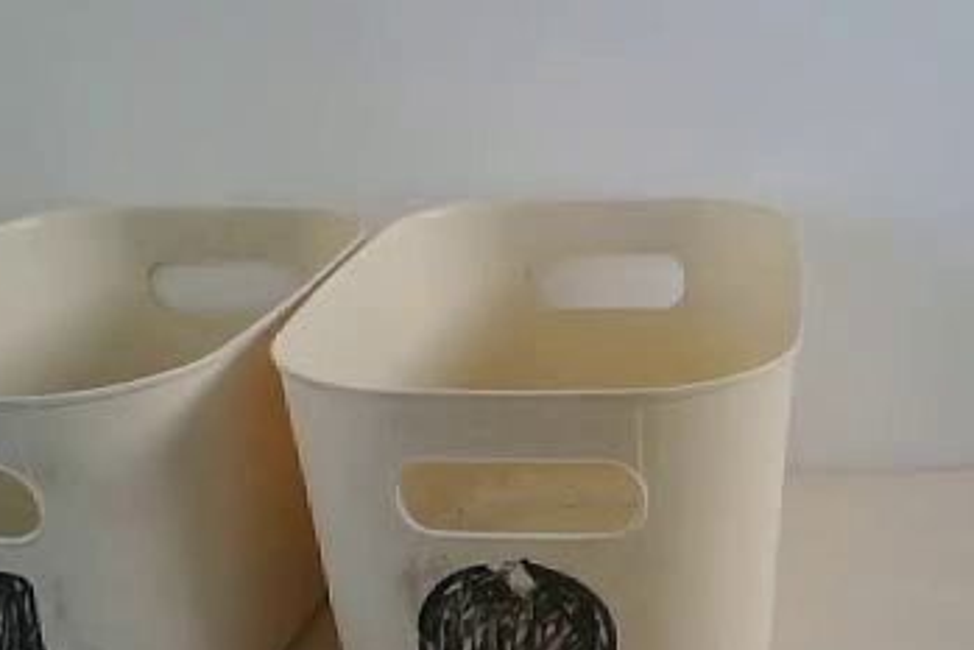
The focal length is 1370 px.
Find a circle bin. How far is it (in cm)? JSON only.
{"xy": [604, 352], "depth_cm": 65.3}
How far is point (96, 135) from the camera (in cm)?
63.2
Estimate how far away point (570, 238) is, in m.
0.628
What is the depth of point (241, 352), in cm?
46.9
